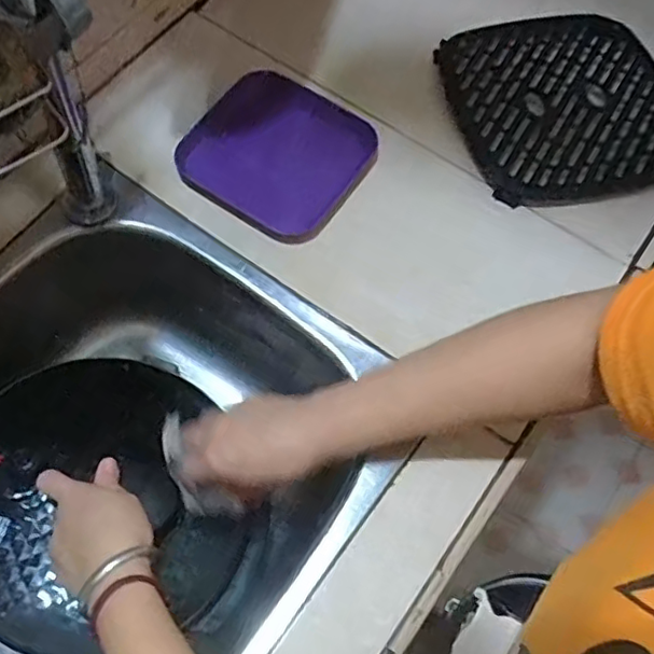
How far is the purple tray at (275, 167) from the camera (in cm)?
55.8
